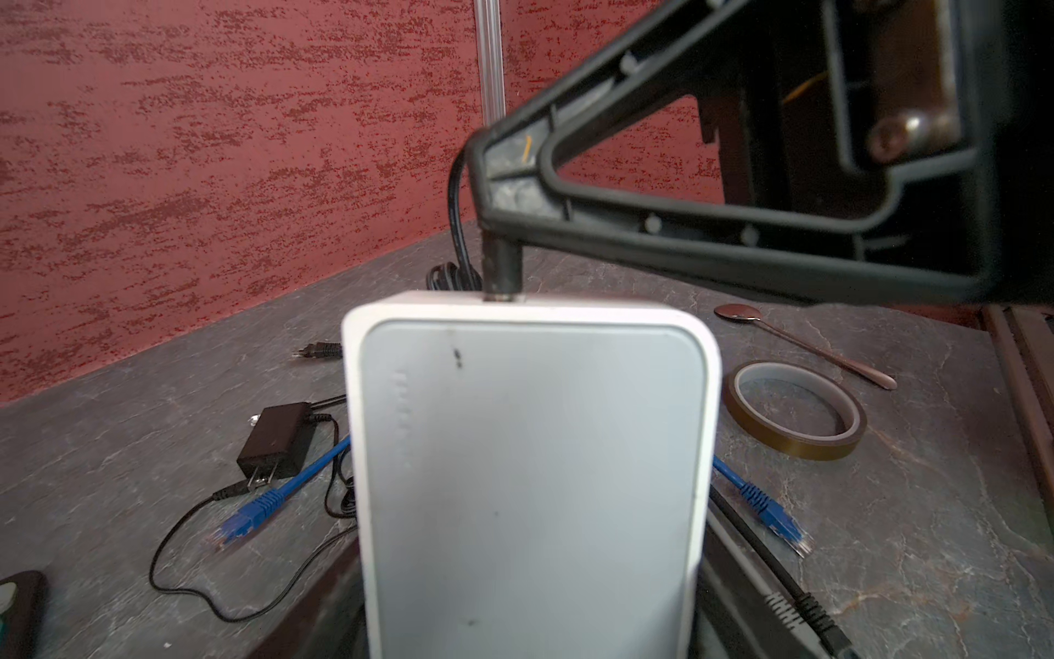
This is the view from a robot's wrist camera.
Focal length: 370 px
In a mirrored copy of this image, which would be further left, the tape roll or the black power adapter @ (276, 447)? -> The tape roll
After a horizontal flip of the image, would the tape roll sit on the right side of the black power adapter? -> No
